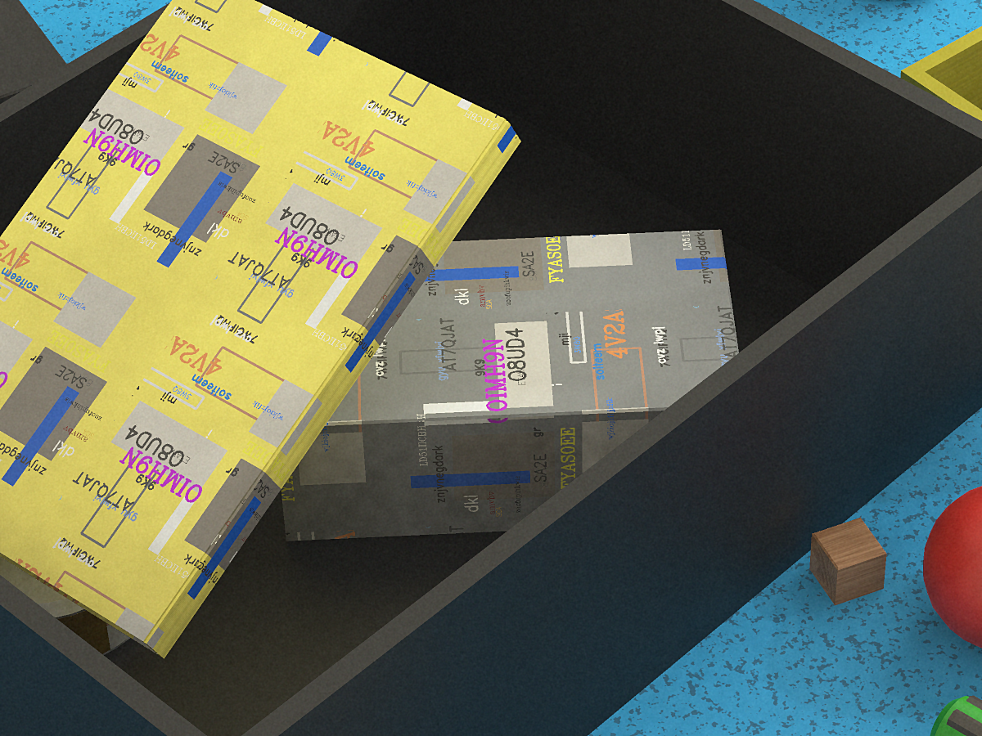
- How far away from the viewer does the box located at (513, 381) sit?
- I'd estimate 45.3 inches.
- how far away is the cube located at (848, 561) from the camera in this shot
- The depth is 45.0 inches.
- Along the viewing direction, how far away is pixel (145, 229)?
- About 44.6 inches.
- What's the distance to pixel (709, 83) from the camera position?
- 49.4 inches, roughly.
